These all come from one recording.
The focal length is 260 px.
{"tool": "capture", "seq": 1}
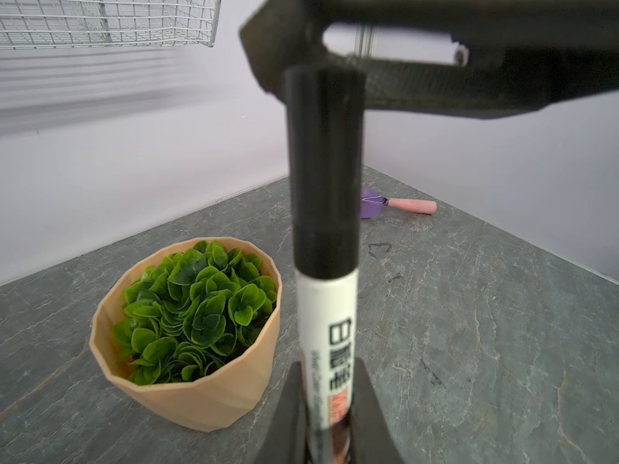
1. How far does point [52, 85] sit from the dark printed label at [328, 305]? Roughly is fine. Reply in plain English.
The real-world distance between the dark printed label at [328, 305] and point [52, 85] is approximately 0.48 m.
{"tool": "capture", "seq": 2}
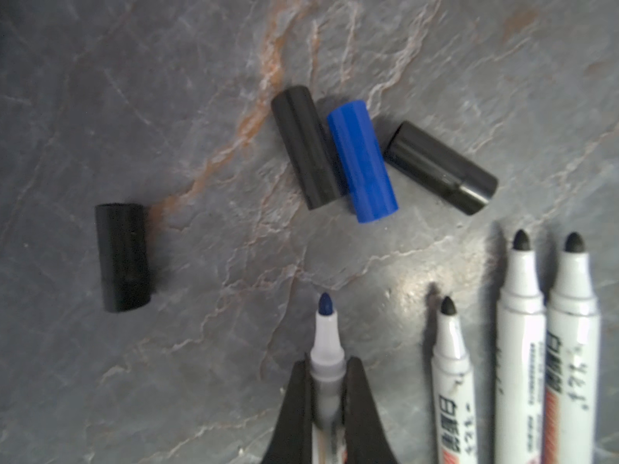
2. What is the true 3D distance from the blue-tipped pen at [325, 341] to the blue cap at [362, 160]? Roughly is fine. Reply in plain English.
The distance from the blue-tipped pen at [325, 341] to the blue cap at [362, 160] is 0.05 m.
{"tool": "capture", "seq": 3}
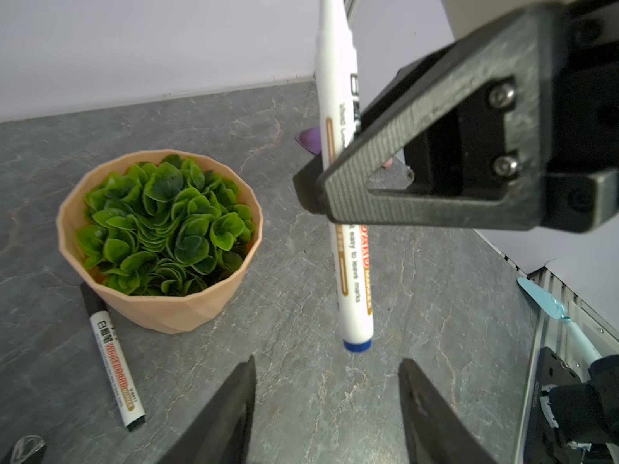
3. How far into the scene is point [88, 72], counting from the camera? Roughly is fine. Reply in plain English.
The z-distance from the camera to point [88, 72] is 0.38 m.
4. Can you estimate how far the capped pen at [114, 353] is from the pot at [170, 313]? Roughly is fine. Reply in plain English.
The direct distance between the pot at [170, 313] and the capped pen at [114, 353] works out to 0.09 m.
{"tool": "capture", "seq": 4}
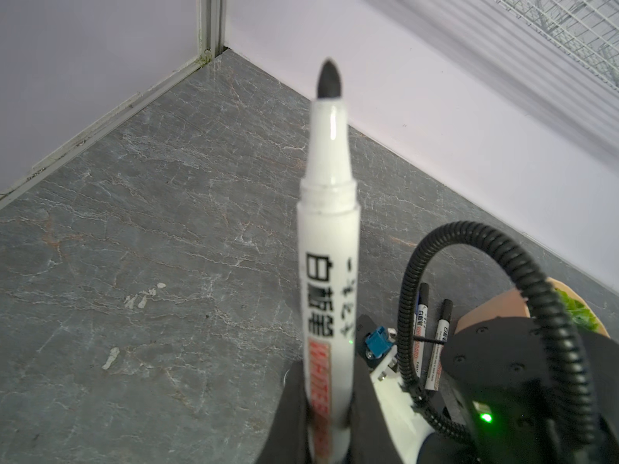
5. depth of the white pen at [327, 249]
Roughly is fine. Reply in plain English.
The depth at the white pen at [327, 249] is 0.05 m.
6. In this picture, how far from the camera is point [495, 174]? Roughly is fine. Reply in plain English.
From the viewpoint of this photo, point [495, 174] is 0.50 m away.
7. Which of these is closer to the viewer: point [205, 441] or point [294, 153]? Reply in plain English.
Between point [205, 441] and point [294, 153], the one more in the foreground is point [205, 441].
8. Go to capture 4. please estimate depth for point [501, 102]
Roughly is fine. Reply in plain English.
Point [501, 102] is at a depth of 0.42 m.
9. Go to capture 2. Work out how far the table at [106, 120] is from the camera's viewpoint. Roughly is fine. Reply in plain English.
Along the camera's viewing axis, the table at [106, 120] is 0.09 m out.
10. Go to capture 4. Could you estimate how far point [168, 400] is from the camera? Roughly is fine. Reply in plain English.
Measured from the camera, point [168, 400] is 0.24 m away.
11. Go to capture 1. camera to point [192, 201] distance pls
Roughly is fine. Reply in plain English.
Point [192, 201] is at a depth of 0.52 m.
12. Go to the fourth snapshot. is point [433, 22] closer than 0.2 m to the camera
Nope
